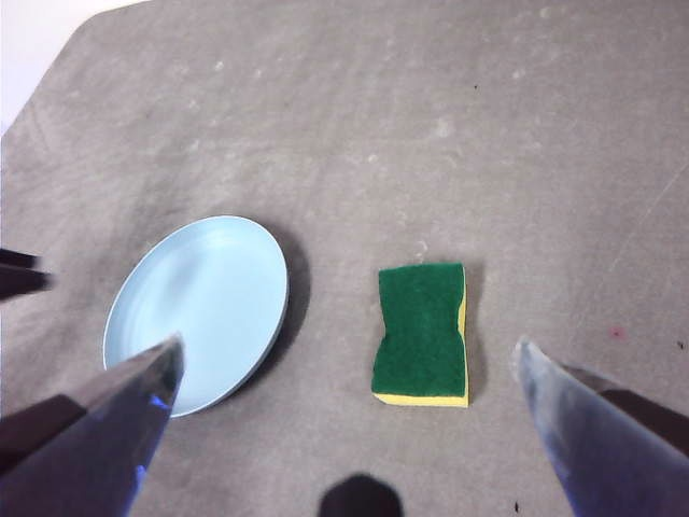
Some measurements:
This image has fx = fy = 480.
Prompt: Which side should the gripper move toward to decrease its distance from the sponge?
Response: right

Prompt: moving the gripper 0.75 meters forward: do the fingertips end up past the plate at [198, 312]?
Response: yes

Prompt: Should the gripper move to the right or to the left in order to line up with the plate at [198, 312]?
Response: left

